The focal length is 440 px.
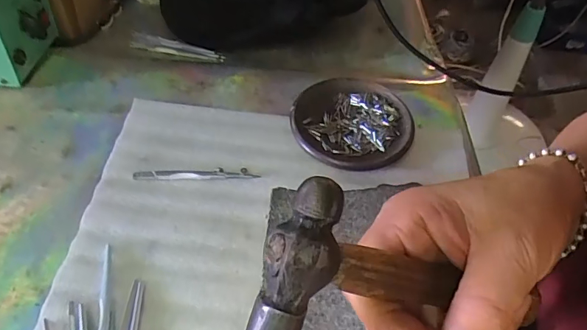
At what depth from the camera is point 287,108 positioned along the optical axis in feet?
1.478

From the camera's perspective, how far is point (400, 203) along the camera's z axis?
0.643ft

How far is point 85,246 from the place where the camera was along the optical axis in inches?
13.72

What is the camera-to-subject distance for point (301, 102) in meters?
0.431

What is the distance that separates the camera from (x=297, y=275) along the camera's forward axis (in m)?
0.147

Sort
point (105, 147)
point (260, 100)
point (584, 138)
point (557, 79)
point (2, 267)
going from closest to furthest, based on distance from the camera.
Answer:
point (584, 138) < point (2, 267) < point (105, 147) < point (260, 100) < point (557, 79)

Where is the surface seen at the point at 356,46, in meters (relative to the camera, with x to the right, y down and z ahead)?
(0.077, -0.145, 0.541)

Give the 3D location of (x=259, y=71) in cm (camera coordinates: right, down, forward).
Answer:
(-3.8, -10.4, 48.9)

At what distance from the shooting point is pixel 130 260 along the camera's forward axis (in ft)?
1.125

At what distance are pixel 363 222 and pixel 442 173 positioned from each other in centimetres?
13.1

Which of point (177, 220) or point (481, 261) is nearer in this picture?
point (481, 261)

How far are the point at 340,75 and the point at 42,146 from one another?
0.300 metres

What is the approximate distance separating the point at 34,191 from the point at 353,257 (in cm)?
32.9

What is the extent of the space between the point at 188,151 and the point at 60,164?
0.114m

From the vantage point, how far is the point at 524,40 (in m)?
0.844

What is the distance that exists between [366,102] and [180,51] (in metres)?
0.226

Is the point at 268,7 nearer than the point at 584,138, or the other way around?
the point at 584,138

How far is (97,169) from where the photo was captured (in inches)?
15.51

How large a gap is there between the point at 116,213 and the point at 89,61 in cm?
22.7

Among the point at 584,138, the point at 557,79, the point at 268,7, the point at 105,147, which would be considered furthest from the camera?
the point at 557,79

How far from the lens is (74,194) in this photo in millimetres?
380

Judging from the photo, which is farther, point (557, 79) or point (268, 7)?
point (557, 79)

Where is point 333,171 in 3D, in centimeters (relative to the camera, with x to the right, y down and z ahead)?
(3.5, 0.6, 39.1)
